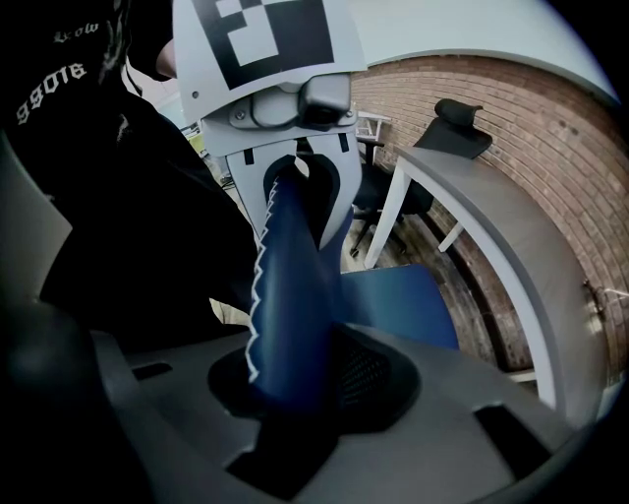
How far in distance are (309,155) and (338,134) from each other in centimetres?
2.8

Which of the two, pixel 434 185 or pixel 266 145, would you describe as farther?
pixel 434 185

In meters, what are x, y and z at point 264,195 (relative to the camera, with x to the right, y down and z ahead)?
(-0.038, -0.042, 0.106)

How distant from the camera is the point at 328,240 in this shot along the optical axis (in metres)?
0.150

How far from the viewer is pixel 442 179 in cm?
26.9

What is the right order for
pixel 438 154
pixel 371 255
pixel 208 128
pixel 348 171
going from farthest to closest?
pixel 371 255 → pixel 438 154 → pixel 348 171 → pixel 208 128

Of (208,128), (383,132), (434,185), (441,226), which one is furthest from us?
(383,132)

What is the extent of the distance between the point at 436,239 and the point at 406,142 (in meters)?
1.007

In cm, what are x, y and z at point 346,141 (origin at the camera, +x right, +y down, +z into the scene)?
(2.4, -8.2, 9.5)

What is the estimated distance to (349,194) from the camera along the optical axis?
0.399 ft

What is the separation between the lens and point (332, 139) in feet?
0.303

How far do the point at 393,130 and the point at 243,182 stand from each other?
1970 millimetres

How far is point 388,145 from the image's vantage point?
1437 mm

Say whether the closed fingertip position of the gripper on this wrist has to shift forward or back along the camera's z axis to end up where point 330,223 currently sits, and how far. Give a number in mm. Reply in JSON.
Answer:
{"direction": "forward", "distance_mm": 30}

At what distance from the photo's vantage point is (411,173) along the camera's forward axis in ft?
1.276

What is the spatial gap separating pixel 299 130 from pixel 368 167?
41.63 inches

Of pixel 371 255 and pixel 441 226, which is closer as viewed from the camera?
pixel 371 255

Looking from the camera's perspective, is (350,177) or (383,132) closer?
(350,177)

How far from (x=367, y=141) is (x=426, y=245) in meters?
0.919

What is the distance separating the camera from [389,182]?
31.31 inches

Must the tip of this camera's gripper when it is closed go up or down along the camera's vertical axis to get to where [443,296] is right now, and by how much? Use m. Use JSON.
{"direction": "down", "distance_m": 0.258}

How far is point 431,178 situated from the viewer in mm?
303

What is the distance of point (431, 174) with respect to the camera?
297mm

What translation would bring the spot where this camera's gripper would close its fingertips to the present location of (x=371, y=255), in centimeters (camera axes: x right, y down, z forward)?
(34.8, -2.2, 74.6)

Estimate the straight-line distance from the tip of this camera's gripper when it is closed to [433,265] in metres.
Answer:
1.219

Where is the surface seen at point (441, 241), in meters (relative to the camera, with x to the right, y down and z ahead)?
(1.072, -0.073, 1.015)

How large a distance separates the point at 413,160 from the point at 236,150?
47.8 centimetres
